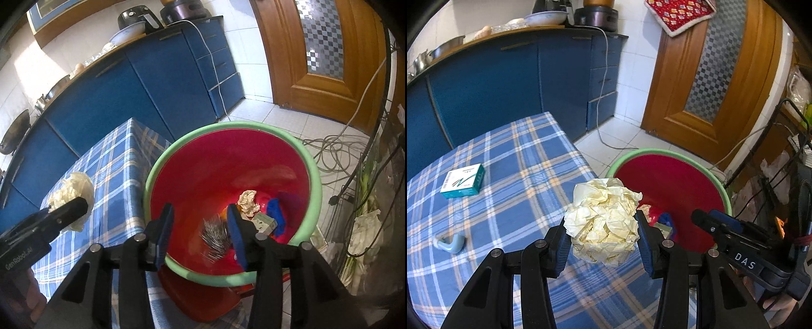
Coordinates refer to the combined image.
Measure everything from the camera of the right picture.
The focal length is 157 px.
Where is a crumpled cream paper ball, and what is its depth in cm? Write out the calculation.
Pixel: (602, 220)
Edges: (563, 217), (637, 224)
Size in pixels = √((637 − 563)² + (224 − 217)²) = 74 px
Real size ≈ 4.8 cm
Distance = focal length × real size ÷ size in pixels = 157 × 4.8 ÷ 74 = 10.2 cm
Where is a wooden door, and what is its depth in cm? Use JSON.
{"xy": [711, 76], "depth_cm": 71.6}
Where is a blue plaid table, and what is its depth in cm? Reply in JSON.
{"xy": [508, 157], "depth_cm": 23.2}
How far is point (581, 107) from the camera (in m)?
0.955
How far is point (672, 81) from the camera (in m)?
0.882
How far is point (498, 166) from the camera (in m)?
0.217
